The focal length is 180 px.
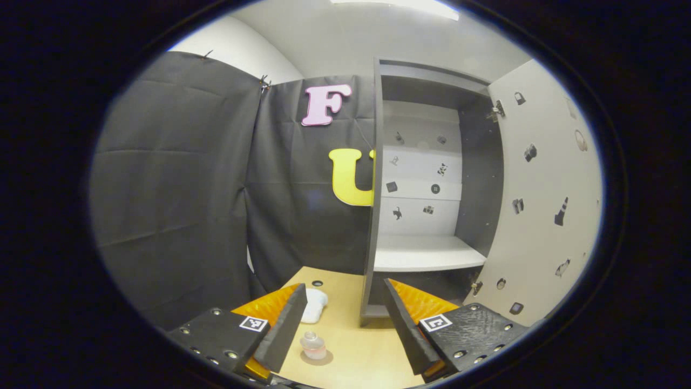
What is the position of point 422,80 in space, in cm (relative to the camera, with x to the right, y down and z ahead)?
(22.1, -38.2, 34.2)

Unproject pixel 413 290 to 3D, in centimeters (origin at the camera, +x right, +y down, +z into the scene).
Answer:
(5.6, 8.4, 11.3)

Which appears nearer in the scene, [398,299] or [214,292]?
[398,299]

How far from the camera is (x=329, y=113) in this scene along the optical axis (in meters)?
0.87

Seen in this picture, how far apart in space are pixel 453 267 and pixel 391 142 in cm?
54.5

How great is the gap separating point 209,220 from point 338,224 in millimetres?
703

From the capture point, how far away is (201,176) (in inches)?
25.71

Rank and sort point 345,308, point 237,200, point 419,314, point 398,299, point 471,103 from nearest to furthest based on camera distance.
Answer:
point 419,314 < point 398,299 < point 471,103 < point 345,308 < point 237,200

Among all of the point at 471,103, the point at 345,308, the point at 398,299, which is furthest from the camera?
the point at 345,308

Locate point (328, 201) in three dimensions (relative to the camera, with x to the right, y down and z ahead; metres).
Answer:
(-0.084, 0.018, 0.877)

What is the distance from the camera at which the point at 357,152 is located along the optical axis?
2.773ft

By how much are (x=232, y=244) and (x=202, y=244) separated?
20.2 centimetres

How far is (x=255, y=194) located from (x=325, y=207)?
0.45 m

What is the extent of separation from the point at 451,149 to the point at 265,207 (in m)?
1.01

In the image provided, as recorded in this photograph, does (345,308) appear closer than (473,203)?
No

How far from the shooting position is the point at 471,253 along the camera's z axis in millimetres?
422

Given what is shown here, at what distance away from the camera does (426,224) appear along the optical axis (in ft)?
2.10

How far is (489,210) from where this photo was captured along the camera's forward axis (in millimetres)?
390

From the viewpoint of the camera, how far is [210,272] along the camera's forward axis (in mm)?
643

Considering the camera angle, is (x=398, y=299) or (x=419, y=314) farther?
(x=398, y=299)

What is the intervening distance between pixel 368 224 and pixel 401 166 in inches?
14.95

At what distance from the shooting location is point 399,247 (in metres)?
0.53

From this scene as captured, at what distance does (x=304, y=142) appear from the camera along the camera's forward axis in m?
0.89
